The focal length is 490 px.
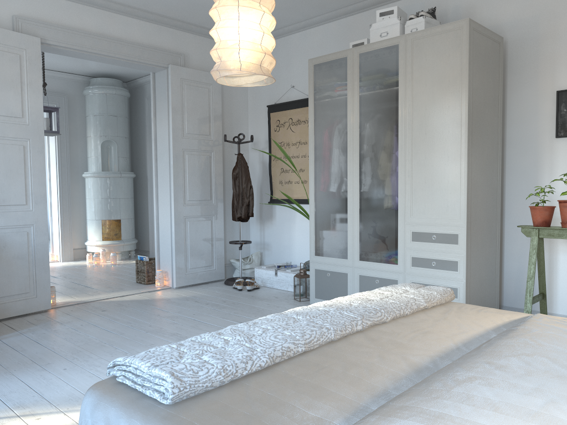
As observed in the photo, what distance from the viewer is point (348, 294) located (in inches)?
162

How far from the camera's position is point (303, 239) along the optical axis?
17.9 feet

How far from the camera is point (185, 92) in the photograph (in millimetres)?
5214

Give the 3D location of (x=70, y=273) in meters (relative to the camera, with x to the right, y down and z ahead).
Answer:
(-2.74, 0.67, 6.30)

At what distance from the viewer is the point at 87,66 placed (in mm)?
6930

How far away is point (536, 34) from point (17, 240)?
4.40 metres

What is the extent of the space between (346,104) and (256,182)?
2054 millimetres

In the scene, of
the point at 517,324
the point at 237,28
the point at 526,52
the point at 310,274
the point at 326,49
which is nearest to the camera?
the point at 517,324

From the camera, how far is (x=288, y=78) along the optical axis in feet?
17.9

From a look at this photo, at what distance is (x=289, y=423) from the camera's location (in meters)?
1.03

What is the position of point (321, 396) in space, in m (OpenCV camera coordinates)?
(0.09, 0.41, 1.15)

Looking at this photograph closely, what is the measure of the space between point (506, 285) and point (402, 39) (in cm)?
209

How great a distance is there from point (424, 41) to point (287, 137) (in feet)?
7.26

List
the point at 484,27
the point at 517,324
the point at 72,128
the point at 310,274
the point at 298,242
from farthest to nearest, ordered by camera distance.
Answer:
the point at 72,128 > the point at 298,242 > the point at 310,274 > the point at 484,27 > the point at 517,324

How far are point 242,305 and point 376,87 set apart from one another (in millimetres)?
3786

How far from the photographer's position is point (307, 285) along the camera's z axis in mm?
4588

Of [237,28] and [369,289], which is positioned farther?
[369,289]

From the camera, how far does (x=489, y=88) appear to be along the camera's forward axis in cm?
359

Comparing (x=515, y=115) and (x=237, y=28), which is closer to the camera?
(x=237, y=28)

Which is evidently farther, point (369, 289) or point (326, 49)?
point (326, 49)

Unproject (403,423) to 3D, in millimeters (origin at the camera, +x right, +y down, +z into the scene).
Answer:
(231, 388, 946)

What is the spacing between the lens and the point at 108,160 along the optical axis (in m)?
7.42

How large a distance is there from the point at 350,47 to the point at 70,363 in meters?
3.22
